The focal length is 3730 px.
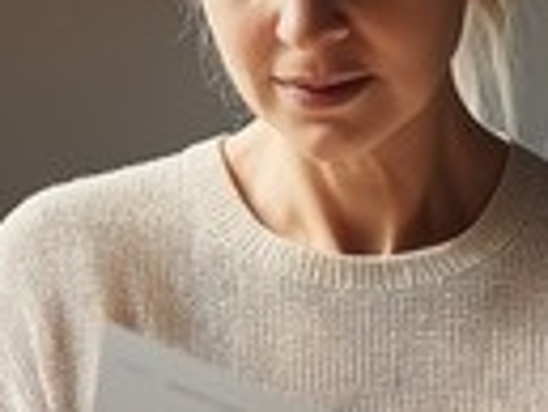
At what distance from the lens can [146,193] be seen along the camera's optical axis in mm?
1686

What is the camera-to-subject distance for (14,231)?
1682 millimetres

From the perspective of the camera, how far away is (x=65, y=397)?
163 centimetres

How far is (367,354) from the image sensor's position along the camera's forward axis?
164cm

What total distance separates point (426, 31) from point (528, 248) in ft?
0.56

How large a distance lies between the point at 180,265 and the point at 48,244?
0.06 metres

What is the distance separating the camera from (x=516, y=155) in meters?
1.71

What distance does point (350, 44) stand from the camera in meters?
1.52

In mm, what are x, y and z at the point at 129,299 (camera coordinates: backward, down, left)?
(-1649, 41, 64)

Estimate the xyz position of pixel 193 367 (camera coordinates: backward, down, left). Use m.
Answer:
(-1.29, 0.06, 0.03)

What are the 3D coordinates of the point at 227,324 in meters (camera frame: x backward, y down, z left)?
(-1.65, 0.05, 0.02)

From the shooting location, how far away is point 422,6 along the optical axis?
152 centimetres

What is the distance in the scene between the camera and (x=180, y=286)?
5.44 feet

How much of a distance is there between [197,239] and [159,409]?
0.38 metres

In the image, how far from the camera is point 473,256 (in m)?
1.66
